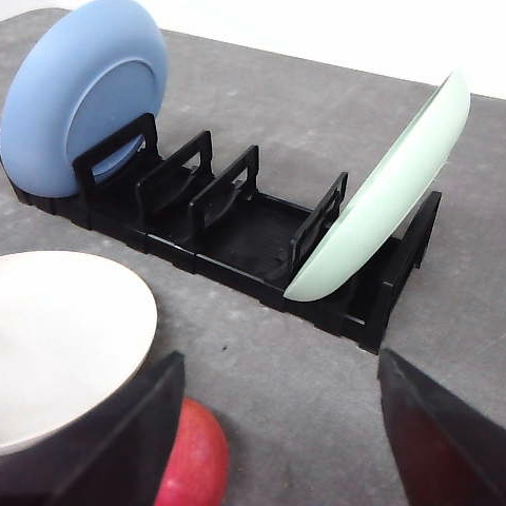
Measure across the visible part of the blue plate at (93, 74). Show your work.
True size: about 17.7 cm
Edge pixels: (5, 168), (154, 21)
Size in pixels = sqrt((154 - 5)^2 + (168 - 21)^2) = 209 px
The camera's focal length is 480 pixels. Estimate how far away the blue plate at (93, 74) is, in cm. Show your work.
Depth = focal length * true size / size in pixels = 480 * 17.7 / 209 = 40.7 cm
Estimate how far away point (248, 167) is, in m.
0.442
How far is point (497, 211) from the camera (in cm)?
48.8
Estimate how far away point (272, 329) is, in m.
0.382
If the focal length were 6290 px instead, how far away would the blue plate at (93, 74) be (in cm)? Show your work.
Depth = focal length * true size / size in pixels = 6290 * 17.7 / 209 = 532.7 cm
